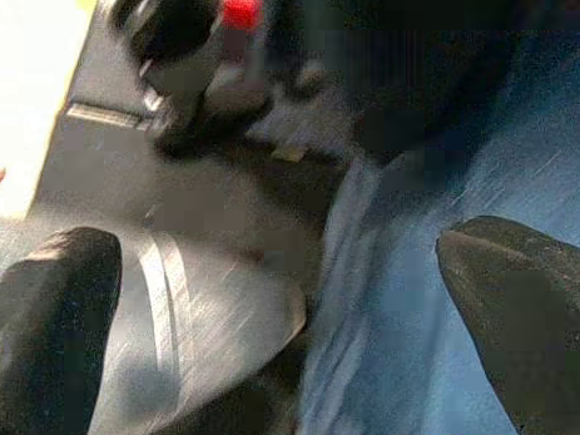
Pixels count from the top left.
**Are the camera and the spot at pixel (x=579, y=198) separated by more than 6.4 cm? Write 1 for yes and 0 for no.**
1

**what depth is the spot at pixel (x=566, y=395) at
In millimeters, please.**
The depth is 71 mm.

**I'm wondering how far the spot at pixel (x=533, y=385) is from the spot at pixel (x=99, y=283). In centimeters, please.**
I'd say 7.0 cm.

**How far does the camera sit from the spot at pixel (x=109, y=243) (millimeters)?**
92 mm, roughly.

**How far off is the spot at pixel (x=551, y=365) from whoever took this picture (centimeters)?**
Close to 7.4 cm.

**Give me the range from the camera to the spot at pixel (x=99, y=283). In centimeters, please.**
The spot at pixel (x=99, y=283) sits about 8.2 cm away.

